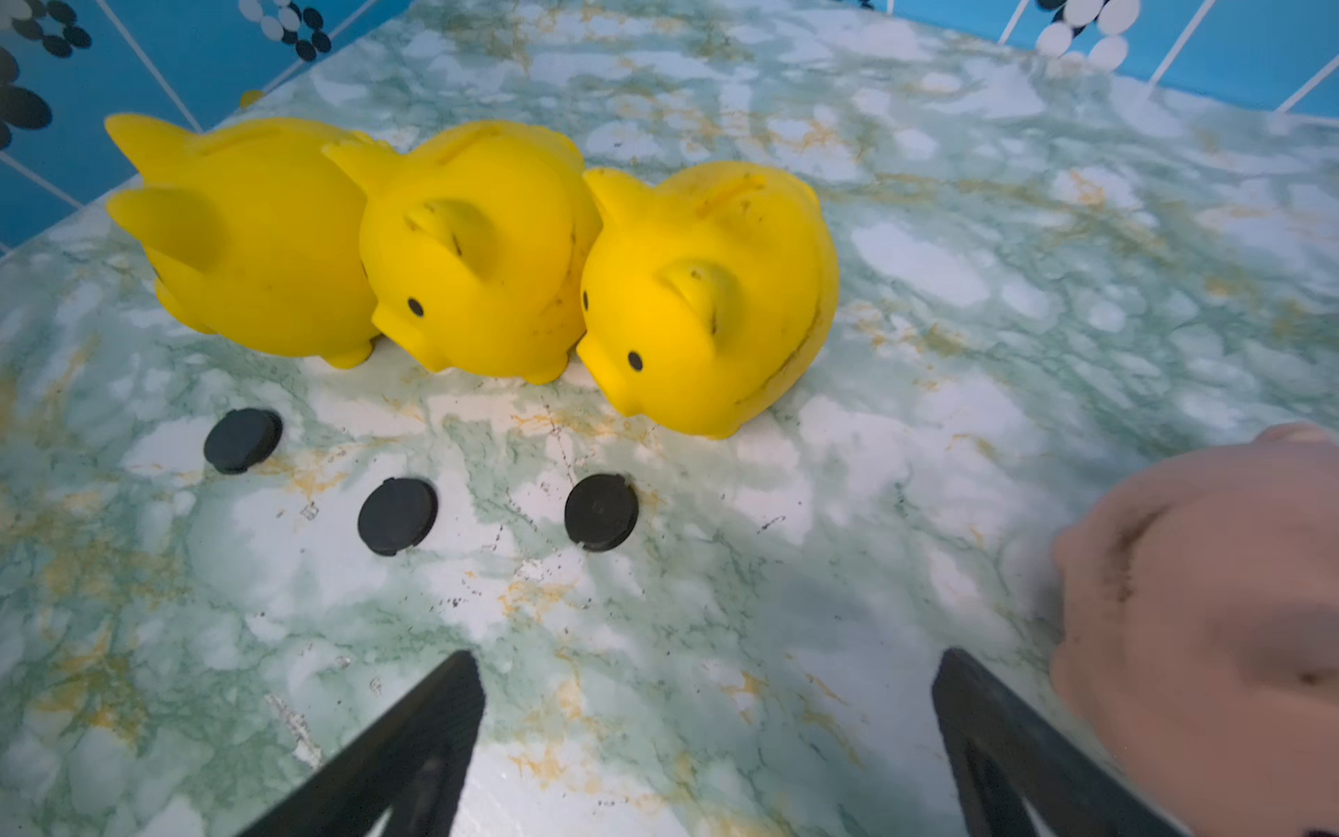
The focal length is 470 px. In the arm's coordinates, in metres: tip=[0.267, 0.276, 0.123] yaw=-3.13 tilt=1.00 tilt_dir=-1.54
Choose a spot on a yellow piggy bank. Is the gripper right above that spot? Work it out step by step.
Yellow piggy bank: at (708, 283)
Where the gripper would land: (706, 691)
Gap right in the picture ≈ 0.003 m
Gap up in the picture ≈ 0.106 m
Picture right, in the arm's axes = (cos(yaw), sin(yaw)) = (cos(-3.13), sin(-3.13)) = (-1.000, -0.012)
Picture up, in the arm's axes = (-sin(yaw), cos(yaw)) = (0.012, -1.000)
Move = gap right × picture right + gap up × picture up = 0.003 × (-1.000, -0.012) + 0.106 × (0.012, -1.000) = (-0.002, -0.106) m
Goal = tip + move = (0.267, 0.276) + (-0.002, -0.106) = (0.265, 0.170) m
Distance to move = √((-0.002)² + (-0.106)²) = 0.106 m
Lined up (within 0.02 m)? 0.106 ≥ 0.02, so no
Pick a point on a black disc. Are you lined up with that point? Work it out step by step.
Black disc: at (602, 501)
Where the gripper would land: (706, 691)
Gap right in the picture ≈ -0.049 m
Gap up in the picture ≈ 0.074 m
Picture right, in the arm's axes = (cos(yaw), sin(yaw)) = (cos(-3.13), sin(-3.13)) = (-1.000, -0.012)
Picture up, in the arm's axes = (-sin(yaw), cos(yaw)) = (0.012, -1.000)
Move = gap right × picture right + gap up × picture up = -0.049 × (-1.000, -0.012) + 0.074 × (0.012, -1.000) = (0.050, -0.073) m
Goal = tip + move = (0.267, 0.276) + (0.050, -0.073) = (0.317, 0.203) m
Distance to move = √(0.050² + (-0.073)²) = 0.088 m
Lined up (within 0.02 m)? 0.088 ≥ 0.02, so no
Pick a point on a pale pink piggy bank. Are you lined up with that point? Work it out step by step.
Pale pink piggy bank: at (1197, 655)
Where the gripper would land: (706, 691)
Gap right in the picture ≈ 0.131 m
Gap up in the picture ≈ 0.005 m
Picture right, in the arm's axes = (cos(yaw), sin(yaw)) = (cos(-3.13), sin(-3.13)) = (-1.000, -0.012)
Picture up, in the arm's axes = (-sin(yaw), cos(yaw)) = (0.012, -1.000)
Move = gap right × picture right + gap up × picture up = 0.131 × (-1.000, -0.012) + 0.005 × (0.012, -1.000) = (-0.131, -0.007) m
Goal = tip + move = (0.267, 0.276) + (-0.131, -0.007) = (0.136, 0.269) m
Distance to move = √((-0.131)² + (-0.007)²) = 0.131 m
Lined up (within 0.02 m)? 0.131 ≥ 0.02, so no
